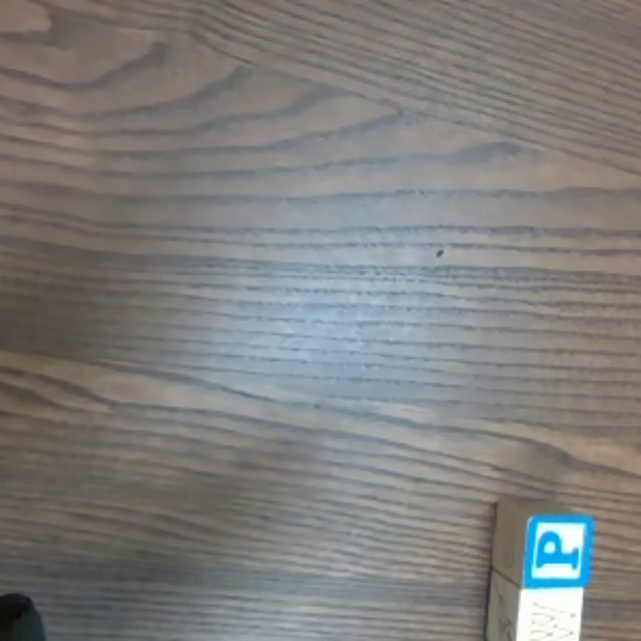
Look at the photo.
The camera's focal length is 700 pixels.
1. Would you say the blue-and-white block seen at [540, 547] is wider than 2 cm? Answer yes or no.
Yes.
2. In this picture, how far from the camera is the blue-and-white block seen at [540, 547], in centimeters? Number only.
27.9
